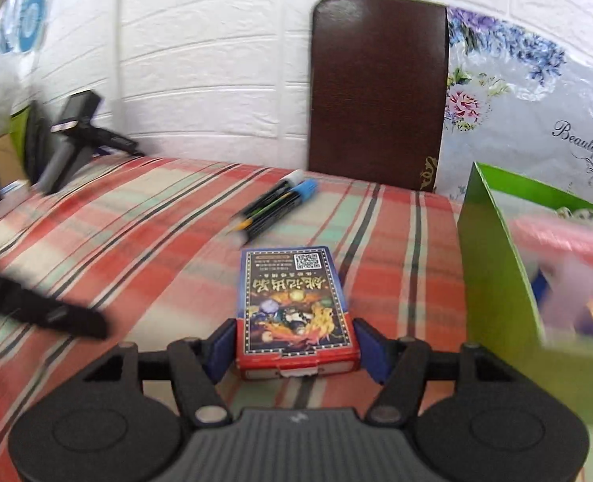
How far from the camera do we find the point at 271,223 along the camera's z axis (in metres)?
0.250

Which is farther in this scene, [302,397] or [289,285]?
[289,285]

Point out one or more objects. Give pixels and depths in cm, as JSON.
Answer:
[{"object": "green box", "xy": [493, 270], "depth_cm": 13.4}, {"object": "card box", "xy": [294, 306], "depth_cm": 13.6}]

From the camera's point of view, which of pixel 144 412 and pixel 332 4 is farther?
pixel 332 4

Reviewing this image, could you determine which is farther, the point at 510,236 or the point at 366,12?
the point at 366,12

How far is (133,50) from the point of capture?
38.0 cm

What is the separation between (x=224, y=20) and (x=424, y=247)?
1.294 feet

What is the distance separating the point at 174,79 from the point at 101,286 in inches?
14.37

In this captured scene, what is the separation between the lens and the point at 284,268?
15.7cm

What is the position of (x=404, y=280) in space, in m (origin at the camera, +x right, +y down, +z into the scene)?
(0.074, 0.026, 0.191)

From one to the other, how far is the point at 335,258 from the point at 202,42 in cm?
37.8

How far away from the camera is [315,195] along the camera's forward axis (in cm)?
31.0

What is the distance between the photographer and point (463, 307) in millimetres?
169

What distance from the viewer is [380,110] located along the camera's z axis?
319mm

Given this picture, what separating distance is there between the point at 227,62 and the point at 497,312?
426 millimetres

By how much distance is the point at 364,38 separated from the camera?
0.925 feet

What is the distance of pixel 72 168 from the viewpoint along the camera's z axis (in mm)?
372

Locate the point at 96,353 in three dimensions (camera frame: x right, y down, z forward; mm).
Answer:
(-117, 63, 133)
